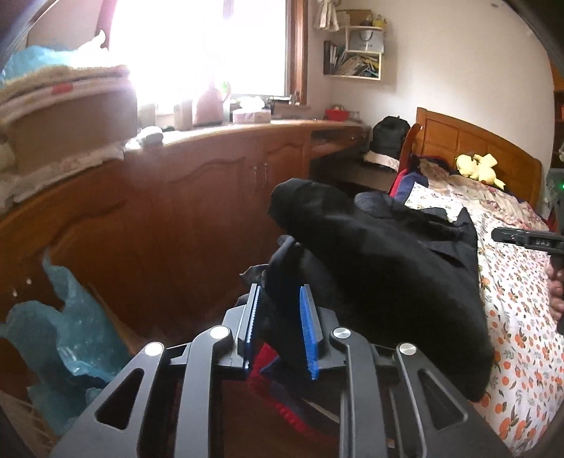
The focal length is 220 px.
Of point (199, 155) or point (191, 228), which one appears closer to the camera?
point (199, 155)

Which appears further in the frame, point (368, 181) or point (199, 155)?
point (368, 181)

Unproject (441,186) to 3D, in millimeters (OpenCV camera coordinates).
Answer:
(1043, -330, 1102)

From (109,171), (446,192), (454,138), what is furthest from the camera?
(454,138)

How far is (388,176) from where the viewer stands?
1319 mm

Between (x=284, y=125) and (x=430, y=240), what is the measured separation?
77.3 centimetres

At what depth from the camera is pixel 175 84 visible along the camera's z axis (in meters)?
0.714

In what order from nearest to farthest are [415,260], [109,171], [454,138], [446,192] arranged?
[415,260] → [109,171] → [446,192] → [454,138]

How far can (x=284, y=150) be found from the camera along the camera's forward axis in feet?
2.854

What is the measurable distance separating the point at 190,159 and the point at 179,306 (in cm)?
47.6

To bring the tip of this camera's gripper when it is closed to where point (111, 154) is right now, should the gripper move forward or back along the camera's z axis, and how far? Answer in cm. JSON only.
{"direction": "forward", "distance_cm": 20.8}

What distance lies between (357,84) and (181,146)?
2.056 m

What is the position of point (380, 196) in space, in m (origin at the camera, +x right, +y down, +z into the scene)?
(0.148, -0.060, 0.295)

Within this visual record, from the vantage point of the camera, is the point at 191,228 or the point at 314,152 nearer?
the point at 191,228

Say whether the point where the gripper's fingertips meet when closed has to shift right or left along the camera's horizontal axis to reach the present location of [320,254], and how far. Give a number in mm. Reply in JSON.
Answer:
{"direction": "right", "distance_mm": 26}

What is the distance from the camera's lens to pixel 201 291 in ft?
2.361

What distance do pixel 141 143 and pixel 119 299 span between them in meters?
0.418

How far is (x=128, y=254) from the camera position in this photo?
1.518 ft

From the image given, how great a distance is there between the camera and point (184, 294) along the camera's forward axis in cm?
66.1

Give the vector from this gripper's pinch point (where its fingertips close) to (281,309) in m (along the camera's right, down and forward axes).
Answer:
(0.000, 0.018, 0.021)

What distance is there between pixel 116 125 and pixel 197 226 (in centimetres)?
38.6

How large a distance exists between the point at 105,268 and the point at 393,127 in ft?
7.044

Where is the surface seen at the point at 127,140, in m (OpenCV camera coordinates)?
(-0.362, -0.229, 0.378)

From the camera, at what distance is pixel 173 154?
48.7 centimetres

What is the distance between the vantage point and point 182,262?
62.4 centimetres

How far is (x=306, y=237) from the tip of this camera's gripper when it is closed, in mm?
39

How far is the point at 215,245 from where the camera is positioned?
720 mm
